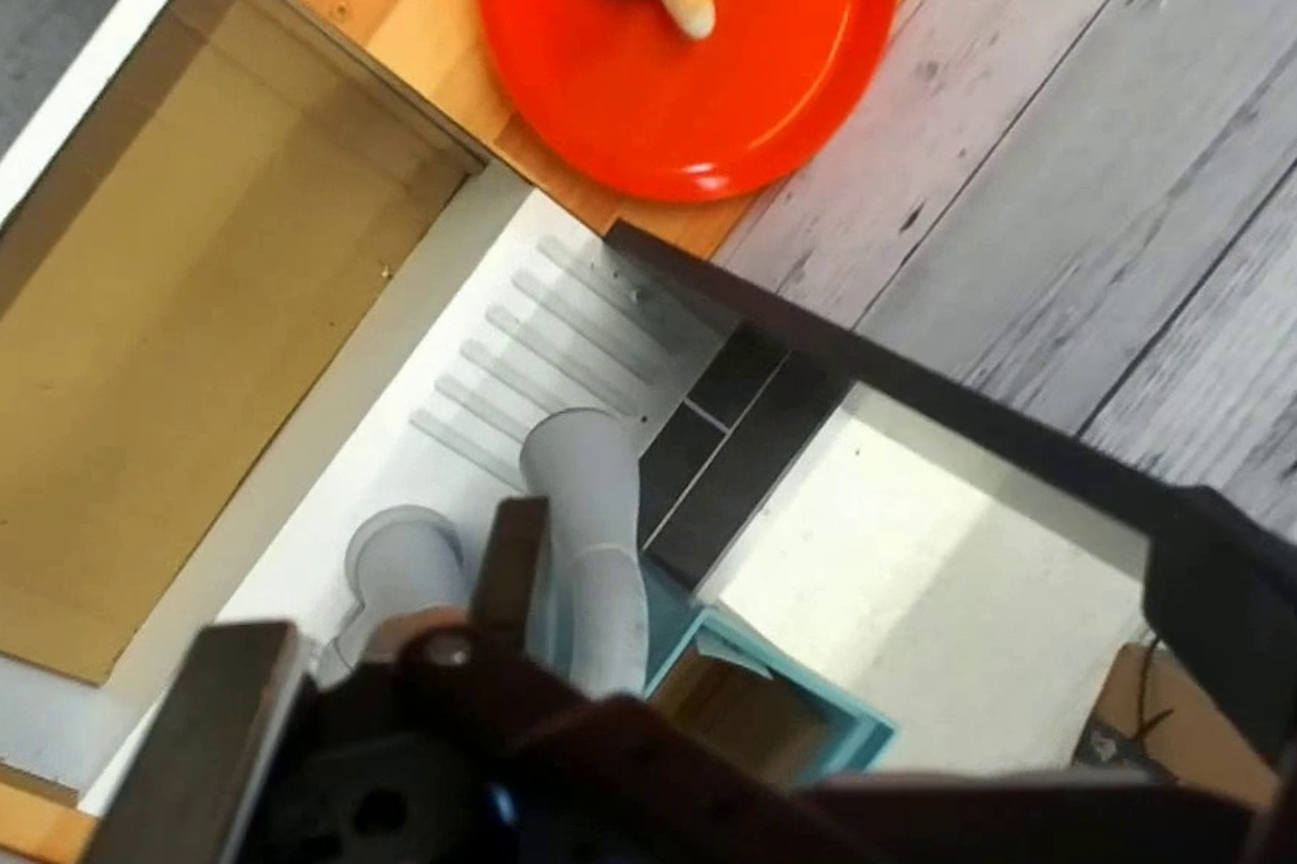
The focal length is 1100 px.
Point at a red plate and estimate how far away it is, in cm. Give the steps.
Pixel: (686, 119)
Edges: (487, 35), (887, 35)
Apparent size = 887 - 487 = 400 px
Real size ≈ 16.8 cm
Depth = focal length · real size / apparent size = 1100 · 16.8 / 400 = 46.2 cm
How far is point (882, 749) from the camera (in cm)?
38.3
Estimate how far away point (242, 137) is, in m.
0.494
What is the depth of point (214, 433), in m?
0.537
